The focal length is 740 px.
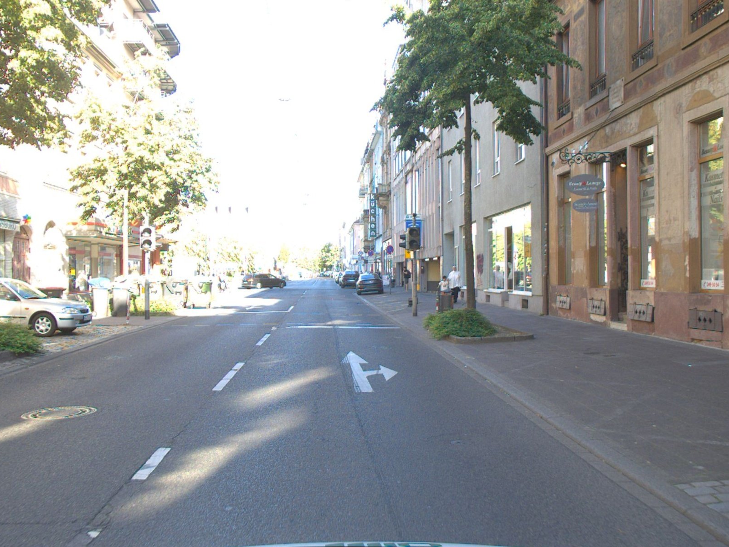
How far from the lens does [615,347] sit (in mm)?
13166

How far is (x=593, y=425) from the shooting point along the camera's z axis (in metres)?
7.34

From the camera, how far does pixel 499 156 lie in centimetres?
2770

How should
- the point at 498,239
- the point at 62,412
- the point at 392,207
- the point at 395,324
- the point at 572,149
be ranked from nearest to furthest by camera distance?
the point at 62,412, the point at 572,149, the point at 395,324, the point at 498,239, the point at 392,207

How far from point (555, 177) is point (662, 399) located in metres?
13.5

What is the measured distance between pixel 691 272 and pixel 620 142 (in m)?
4.09

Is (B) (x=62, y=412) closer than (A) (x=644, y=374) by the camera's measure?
Yes

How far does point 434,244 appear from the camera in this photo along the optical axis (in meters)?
43.7

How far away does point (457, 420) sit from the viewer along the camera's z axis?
776 centimetres

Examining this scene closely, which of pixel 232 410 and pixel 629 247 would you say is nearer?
pixel 232 410

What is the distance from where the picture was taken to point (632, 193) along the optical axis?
15847mm

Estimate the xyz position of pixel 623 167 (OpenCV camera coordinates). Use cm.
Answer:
(594, -233, 1706)

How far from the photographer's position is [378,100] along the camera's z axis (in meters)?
18.1

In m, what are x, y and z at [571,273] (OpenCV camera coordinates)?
(5.78, 0.00, 20.78)

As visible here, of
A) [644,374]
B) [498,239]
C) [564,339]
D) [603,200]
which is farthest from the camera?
[498,239]

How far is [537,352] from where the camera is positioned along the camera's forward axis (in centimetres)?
1342

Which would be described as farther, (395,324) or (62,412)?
(395,324)

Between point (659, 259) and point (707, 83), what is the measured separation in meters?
3.39

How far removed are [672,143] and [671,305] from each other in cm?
293

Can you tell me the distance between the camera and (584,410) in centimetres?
810

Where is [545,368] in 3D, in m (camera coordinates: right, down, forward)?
(2.72, 1.37, 11.20)

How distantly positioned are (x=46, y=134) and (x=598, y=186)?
12.8 meters

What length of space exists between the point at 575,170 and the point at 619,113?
3.23m
